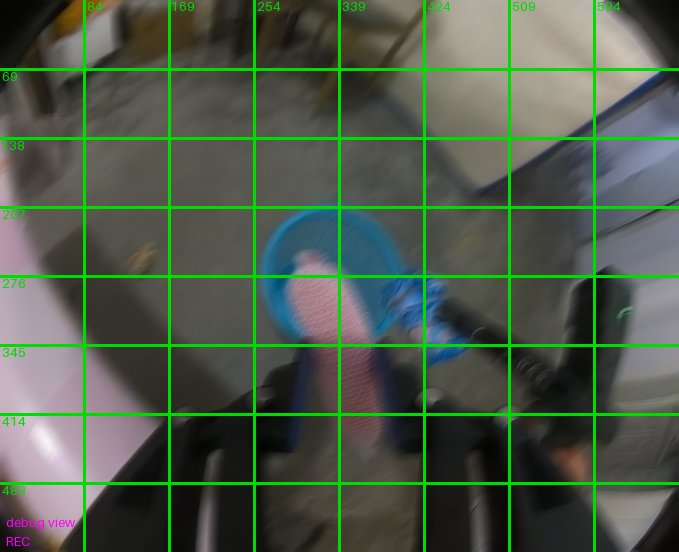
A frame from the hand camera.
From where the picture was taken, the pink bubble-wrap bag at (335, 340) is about 12.9 cm away.
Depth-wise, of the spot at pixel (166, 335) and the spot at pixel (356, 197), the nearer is the spot at pixel (166, 335).
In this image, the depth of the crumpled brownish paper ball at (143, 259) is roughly 48.5 cm.
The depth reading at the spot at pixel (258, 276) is 58.9 cm.
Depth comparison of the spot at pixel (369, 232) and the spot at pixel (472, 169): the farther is the spot at pixel (472, 169).
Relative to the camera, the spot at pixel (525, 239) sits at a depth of 109.1 cm.
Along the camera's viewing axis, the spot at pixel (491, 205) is 102.3 cm out.
